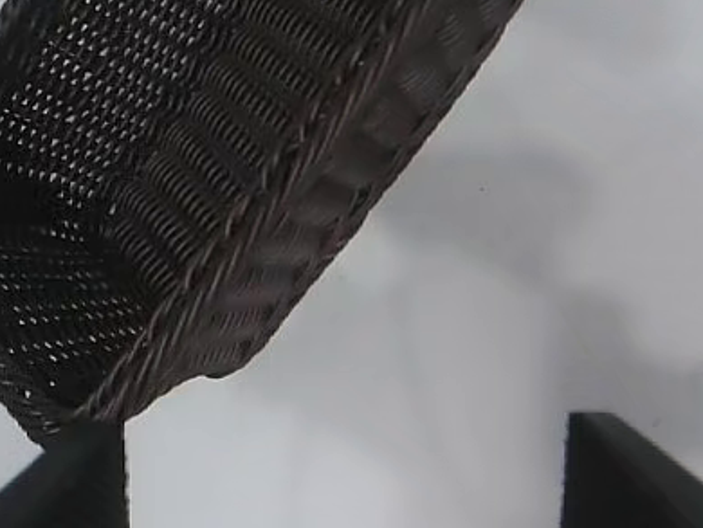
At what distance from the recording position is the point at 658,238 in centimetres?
32.1

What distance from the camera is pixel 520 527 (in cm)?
31.7

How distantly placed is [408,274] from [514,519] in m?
0.101

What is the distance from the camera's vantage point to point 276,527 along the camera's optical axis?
363 millimetres

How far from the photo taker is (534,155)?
0.351 m

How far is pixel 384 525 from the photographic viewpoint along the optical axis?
13.42 inches

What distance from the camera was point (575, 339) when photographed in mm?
325

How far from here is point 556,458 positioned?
12.52 inches

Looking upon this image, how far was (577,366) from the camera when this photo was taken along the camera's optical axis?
32.2cm

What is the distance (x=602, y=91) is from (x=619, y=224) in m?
0.055

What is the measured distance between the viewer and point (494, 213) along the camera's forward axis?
352 millimetres

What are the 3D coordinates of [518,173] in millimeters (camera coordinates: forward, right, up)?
(352, 63, 34)

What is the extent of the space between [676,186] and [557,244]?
0.146ft

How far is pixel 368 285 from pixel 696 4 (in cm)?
16.0

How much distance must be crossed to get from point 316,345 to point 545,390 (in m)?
0.098

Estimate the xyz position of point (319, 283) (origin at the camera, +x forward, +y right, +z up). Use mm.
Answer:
(386, -13, -8)

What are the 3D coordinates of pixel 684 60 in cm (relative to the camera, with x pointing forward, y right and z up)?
(33.3, 11.8, 7.3)

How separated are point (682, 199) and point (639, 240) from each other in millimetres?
20
